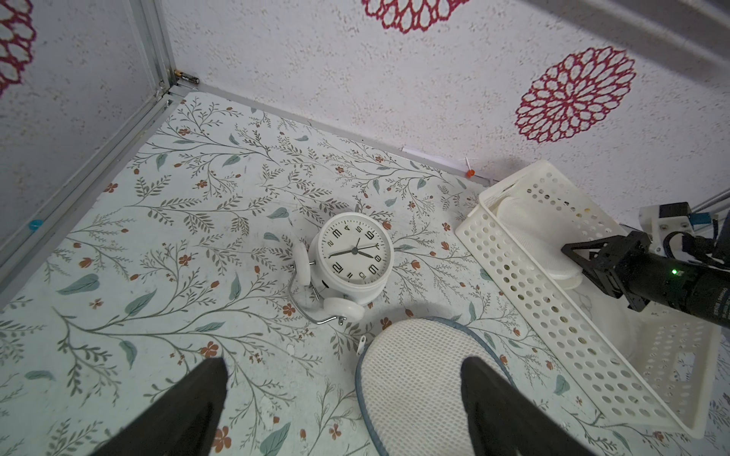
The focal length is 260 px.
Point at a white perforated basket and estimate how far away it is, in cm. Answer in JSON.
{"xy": [604, 376], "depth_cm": 33.5}
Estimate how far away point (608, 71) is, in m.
0.418
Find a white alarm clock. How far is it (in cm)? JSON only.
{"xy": [346, 265], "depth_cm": 31.2}
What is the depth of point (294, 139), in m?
0.458
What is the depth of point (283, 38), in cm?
45.3
